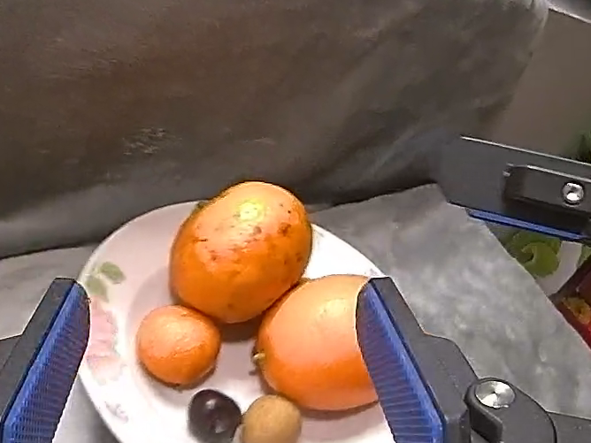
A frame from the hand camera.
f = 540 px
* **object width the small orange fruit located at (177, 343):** 0.037 m
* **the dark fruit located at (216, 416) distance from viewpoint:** 0.207 m
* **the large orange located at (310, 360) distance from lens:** 0.214 m
